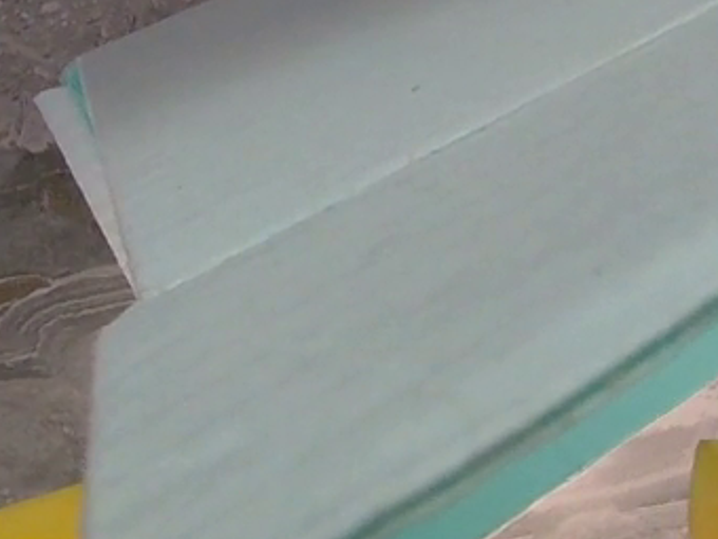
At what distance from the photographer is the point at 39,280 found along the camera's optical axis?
18.7cm

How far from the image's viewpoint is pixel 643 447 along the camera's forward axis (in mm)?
179

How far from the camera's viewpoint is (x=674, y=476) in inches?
6.98

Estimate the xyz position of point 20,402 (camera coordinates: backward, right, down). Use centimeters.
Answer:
(-18.1, -6.8, 2.6)

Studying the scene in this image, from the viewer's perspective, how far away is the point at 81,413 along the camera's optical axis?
18.0 centimetres

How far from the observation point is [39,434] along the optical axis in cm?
17.9

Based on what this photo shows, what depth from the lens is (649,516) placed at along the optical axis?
176 millimetres

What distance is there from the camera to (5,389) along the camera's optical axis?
18.1 cm

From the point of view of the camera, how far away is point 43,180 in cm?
19.2

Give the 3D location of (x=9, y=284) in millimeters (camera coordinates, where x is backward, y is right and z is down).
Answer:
(-186, -74, 3)

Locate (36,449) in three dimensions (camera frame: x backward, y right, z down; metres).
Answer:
(-0.179, -0.064, 0.035)

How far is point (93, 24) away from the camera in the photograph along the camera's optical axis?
201 mm
